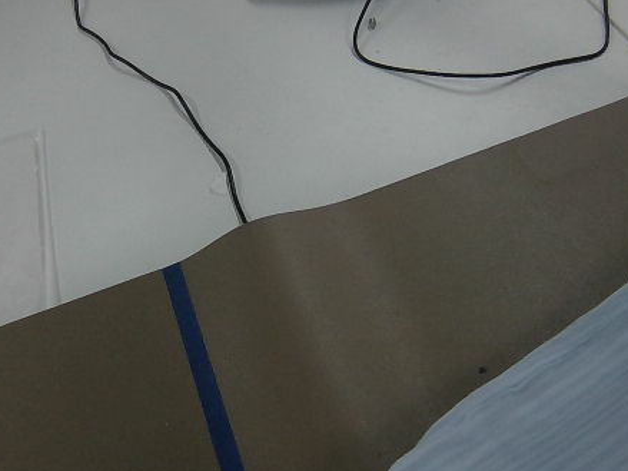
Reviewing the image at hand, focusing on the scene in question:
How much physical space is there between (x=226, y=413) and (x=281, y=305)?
5.9 cm

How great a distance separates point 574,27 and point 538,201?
0.981 ft

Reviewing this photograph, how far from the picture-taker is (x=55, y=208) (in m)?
0.521

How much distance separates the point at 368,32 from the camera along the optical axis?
1.983ft

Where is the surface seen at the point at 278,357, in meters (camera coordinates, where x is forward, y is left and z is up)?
(0.316, 0.017, -0.058)

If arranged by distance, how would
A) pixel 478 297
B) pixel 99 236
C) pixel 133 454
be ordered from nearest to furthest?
pixel 133 454, pixel 478 297, pixel 99 236

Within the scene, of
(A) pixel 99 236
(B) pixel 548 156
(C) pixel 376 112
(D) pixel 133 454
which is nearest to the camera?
(D) pixel 133 454

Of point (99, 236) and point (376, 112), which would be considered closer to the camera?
point (99, 236)

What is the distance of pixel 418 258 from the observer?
340 millimetres

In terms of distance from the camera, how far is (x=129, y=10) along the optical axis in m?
0.658

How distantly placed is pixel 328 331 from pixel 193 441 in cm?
8.0

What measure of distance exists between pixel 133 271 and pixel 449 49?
0.328 metres

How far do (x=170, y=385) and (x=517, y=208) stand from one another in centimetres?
19.8

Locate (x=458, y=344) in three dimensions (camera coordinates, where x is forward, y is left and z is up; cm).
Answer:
(31.4, -6.8, -5.1)

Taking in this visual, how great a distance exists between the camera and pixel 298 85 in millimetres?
575

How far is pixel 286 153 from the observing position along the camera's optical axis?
53.2cm

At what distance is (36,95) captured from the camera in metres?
0.601

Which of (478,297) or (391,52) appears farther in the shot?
(391,52)

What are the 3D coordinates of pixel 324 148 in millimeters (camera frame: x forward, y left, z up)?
(531, -8, 69)

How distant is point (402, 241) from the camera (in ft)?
1.139

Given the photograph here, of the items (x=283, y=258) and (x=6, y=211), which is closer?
(x=283, y=258)

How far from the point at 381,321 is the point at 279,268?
5.9 cm

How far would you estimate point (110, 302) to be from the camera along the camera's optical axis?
13.46 inches
